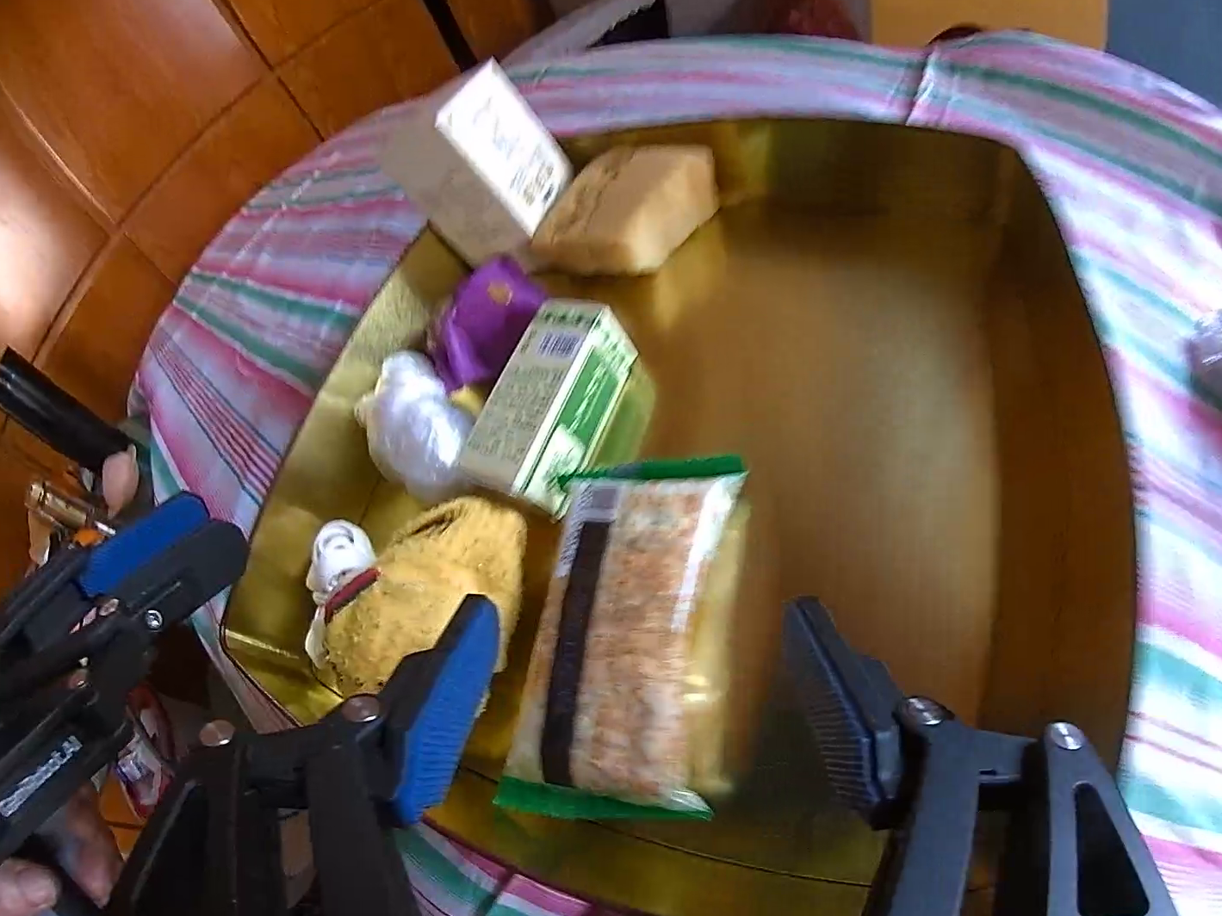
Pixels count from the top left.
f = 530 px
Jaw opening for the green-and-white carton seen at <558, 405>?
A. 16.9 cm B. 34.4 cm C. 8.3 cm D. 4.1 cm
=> D.
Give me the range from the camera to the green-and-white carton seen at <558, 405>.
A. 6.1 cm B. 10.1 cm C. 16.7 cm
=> C.
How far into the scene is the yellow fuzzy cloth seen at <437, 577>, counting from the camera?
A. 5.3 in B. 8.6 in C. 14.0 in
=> A.
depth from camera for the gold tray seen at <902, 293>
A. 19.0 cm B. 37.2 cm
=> A.
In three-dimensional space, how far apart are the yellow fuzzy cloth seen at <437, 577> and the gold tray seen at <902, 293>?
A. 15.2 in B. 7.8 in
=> B.
